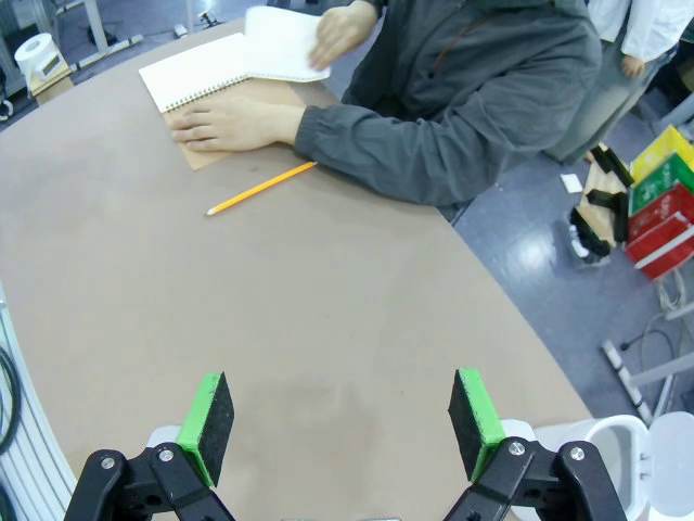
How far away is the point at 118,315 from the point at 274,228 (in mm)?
227

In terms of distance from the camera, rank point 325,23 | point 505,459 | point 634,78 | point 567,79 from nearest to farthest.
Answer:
point 505,459
point 567,79
point 325,23
point 634,78

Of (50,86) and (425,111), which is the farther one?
(50,86)

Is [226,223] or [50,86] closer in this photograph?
[226,223]

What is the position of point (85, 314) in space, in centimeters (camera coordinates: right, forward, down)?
(-32.5, 40.9, 5.8)

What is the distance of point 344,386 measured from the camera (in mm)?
435

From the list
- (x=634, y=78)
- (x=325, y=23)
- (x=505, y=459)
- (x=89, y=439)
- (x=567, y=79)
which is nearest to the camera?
(x=505, y=459)

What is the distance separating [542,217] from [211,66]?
5.545 ft

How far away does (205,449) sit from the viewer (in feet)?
0.337

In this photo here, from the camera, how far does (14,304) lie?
390mm

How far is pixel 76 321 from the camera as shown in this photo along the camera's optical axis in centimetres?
40.3

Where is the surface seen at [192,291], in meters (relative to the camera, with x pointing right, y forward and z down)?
(-0.187, 0.447, 0.029)

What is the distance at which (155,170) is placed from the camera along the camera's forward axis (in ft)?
1.654

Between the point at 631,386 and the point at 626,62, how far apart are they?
1.446 m

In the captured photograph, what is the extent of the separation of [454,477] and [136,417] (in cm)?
37.5

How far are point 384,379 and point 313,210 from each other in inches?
9.32

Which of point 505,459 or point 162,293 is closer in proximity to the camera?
point 505,459

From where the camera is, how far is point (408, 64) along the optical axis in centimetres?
54.1

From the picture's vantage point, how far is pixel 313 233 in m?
0.506

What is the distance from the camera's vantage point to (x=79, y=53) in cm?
170.5

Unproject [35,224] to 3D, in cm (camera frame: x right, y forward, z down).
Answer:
(-45.3, 43.8, -6.3)

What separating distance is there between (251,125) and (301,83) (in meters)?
0.170

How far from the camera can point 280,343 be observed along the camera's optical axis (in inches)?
17.42
